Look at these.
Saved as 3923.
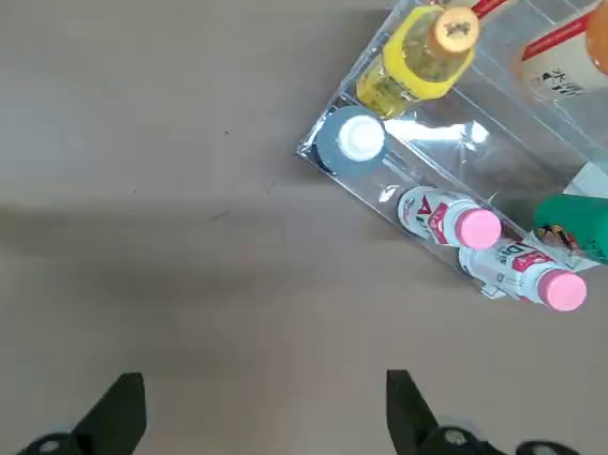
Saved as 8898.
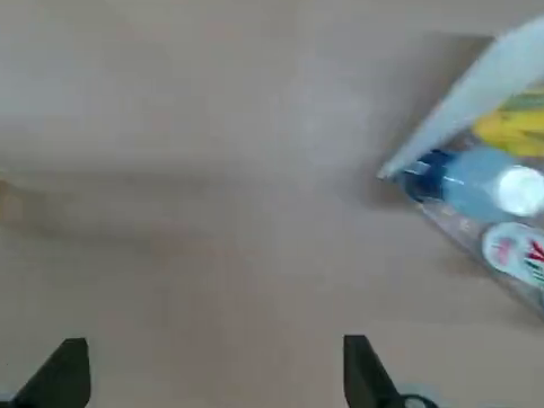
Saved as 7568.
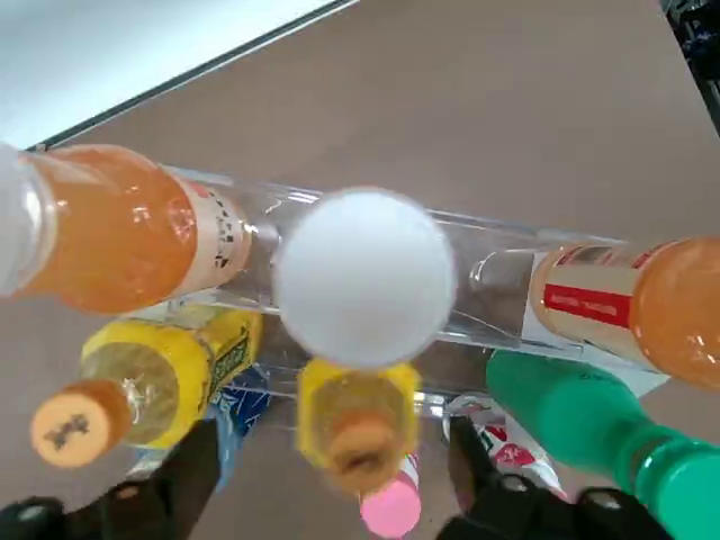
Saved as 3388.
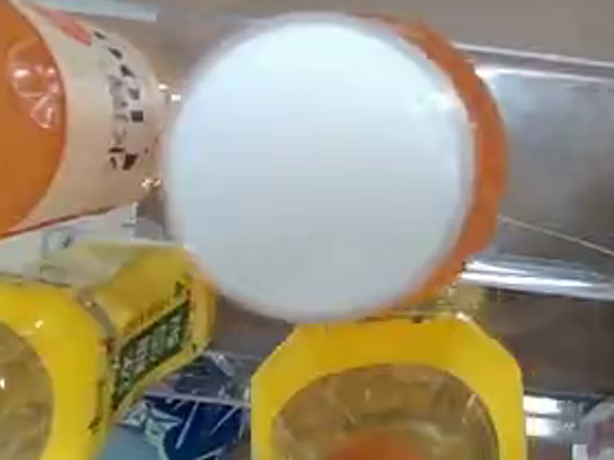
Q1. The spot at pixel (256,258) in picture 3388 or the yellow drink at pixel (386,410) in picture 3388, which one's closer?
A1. spot at pixel (256,258) in picture 3388

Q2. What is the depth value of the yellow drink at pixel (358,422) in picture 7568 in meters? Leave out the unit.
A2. 0.135

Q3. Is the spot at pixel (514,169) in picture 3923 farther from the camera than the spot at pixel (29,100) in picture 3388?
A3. Yes

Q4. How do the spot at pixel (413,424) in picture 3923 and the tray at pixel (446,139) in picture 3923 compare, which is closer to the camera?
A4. spot at pixel (413,424) in picture 3923

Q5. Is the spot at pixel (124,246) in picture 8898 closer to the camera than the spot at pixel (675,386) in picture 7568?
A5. No

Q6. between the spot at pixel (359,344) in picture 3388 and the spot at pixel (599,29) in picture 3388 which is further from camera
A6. spot at pixel (599,29) in picture 3388

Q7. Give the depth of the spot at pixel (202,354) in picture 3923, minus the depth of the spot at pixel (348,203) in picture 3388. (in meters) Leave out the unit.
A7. 0.517

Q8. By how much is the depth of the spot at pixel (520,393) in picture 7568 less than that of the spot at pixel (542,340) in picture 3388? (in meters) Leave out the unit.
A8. 0.123

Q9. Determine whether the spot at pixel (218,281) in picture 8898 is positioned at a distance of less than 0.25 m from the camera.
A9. No

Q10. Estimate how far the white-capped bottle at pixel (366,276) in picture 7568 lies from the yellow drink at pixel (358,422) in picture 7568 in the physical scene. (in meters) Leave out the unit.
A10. 0.066

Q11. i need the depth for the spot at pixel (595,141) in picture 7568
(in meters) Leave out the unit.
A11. 0.480

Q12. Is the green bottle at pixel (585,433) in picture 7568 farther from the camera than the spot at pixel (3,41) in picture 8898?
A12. No

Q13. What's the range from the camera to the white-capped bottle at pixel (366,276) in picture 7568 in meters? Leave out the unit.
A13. 0.088

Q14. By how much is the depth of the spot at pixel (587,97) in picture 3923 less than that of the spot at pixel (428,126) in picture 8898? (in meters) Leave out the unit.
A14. 0.184

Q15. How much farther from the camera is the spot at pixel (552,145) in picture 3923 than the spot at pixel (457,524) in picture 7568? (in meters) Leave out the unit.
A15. 0.461

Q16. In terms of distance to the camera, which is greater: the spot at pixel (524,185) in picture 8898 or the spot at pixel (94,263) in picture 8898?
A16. spot at pixel (94,263) in picture 8898

